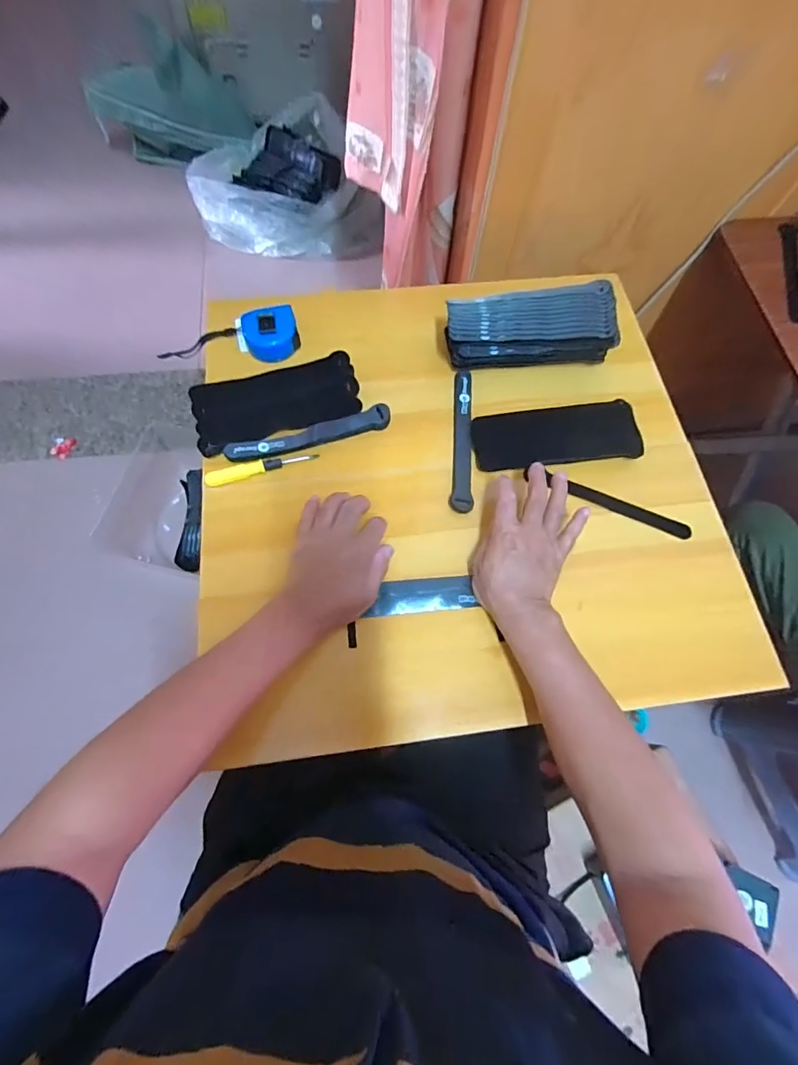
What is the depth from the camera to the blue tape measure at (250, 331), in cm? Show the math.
Opposite edges: (157, 356), (298, 332)
Real span across the view ~ 19.1 cm
Span in pixels = sqrt((298 - 157)**2 + (356 - 332)**2) = 143 px
Focal length ~ 470 px
Depth = focal length * real span / span in pixels = 470 * 19.1 / 143 = 62.8 cm
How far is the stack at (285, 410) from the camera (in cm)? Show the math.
Opposite edges: (195, 423), (358, 383)
Real span across the view ~ 20.9 cm
Span in pixels = sqrt((358 - 195)**2 + (423 - 383)**2) = 168 px
Depth = focal length * real span / span in pixels = 470 * 20.9 / 168 = 58.5 cm
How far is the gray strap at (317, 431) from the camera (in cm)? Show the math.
Opposite edges: (227, 459), (390, 414)
Real span across the view ~ 20.4 cm
Span in pixels = sqrt((390 - 227)**2 + (459 - 414)**2) = 169 px
Depth = focal length * real span / span in pixels = 470 * 20.4 / 169 = 56.7 cm
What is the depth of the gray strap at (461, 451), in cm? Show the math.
Opposite edges: (461, 371), (461, 514)
Real span across the view ~ 17.6 cm
Span in pixels = 514 - 371 = 143 px
Depth = focal length * real span / span in pixels = 470 * 17.6 / 143 = 57.8 cm
